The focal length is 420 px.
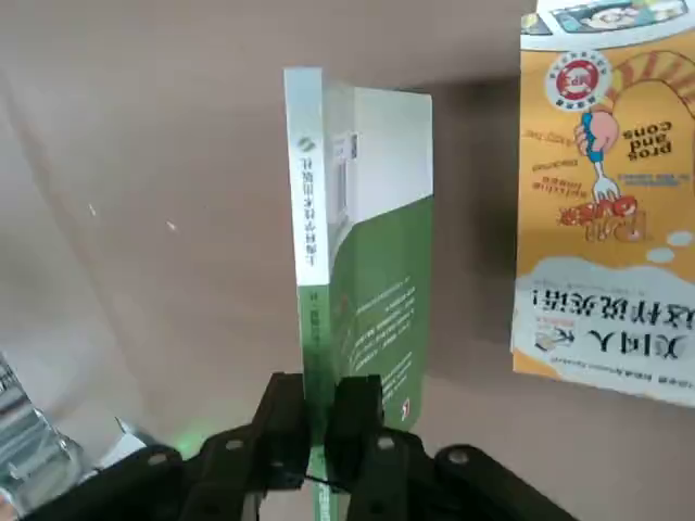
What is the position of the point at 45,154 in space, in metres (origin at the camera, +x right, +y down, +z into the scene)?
(-0.433, -0.156, 0.589)

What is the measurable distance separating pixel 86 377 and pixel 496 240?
991 mm

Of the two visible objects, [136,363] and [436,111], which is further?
[136,363]

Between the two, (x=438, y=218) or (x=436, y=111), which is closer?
(x=436, y=111)

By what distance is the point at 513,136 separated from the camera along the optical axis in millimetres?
269

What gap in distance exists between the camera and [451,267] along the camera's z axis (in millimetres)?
336

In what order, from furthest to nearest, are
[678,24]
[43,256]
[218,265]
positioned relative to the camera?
[43,256], [218,265], [678,24]

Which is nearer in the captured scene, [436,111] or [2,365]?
[436,111]

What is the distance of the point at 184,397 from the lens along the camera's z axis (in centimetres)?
71.8

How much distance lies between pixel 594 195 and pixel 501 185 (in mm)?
64

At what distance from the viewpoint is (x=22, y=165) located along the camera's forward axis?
2.098ft

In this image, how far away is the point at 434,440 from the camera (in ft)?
1.436

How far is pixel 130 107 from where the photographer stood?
1.480 ft

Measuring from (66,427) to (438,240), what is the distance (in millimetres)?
1413

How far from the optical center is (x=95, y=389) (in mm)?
954

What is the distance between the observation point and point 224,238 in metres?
0.469

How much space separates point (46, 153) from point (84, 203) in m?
0.085

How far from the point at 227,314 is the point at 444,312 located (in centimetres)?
29.6

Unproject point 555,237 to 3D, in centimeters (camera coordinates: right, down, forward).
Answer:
(12.6, -1.7, 25.7)

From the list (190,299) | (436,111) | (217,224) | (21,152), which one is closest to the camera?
(436,111)

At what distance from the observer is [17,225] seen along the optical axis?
75.5 cm

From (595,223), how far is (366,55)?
0.616 ft

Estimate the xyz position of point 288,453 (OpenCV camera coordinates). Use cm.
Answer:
(-1.7, 5.0, 11.1)
